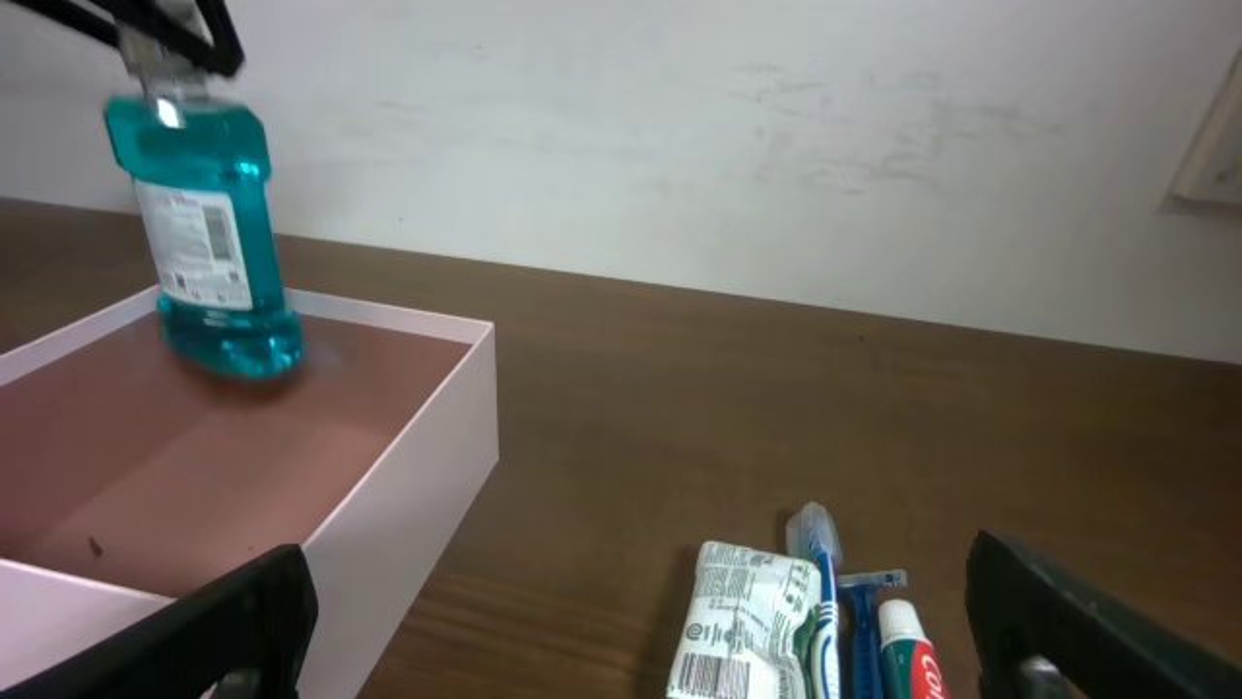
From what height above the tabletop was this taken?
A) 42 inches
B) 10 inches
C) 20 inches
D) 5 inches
B
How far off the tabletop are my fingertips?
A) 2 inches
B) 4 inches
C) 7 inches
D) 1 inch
C
